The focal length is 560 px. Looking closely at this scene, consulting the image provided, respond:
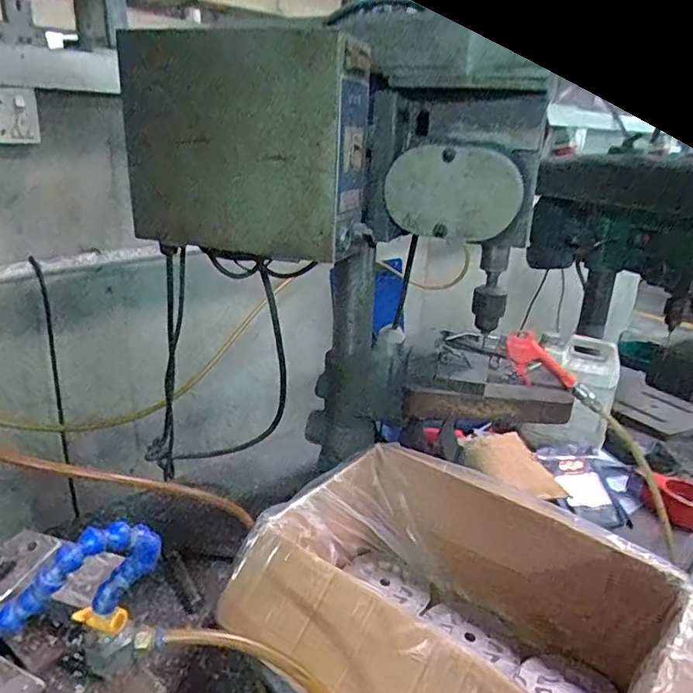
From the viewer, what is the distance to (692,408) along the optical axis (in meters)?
1.513

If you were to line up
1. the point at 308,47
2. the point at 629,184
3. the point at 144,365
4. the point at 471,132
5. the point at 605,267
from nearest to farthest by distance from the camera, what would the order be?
the point at 308,47 < the point at 471,132 < the point at 144,365 < the point at 629,184 < the point at 605,267

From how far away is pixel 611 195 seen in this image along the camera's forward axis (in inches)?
55.44

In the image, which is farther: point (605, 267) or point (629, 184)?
point (605, 267)

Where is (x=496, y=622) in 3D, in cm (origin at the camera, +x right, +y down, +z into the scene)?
(21.8, 40.1, 81.4)

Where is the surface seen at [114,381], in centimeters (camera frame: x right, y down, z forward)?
(-49.6, 7.5, 119.6)

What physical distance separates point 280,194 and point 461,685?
0.566 metres

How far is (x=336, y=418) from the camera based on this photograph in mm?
1041

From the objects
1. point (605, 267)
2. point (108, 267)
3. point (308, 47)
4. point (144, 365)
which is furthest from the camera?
point (605, 267)

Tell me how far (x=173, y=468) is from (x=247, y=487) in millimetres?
159

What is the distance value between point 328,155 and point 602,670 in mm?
729

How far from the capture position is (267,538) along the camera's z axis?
0.700 meters

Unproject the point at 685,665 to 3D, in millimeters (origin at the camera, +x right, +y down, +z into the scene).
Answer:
(327, 307, 539)

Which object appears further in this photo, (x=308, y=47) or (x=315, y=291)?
(x=315, y=291)

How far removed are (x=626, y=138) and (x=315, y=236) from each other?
95.6 centimetres

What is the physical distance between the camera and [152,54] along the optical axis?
662 millimetres

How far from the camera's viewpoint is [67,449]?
116.5 centimetres

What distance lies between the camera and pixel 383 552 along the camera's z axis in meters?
0.901

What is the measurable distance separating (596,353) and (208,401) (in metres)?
0.931

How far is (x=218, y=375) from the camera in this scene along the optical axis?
1.434 meters

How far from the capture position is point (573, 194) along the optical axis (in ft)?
4.566

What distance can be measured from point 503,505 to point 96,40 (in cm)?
123.2
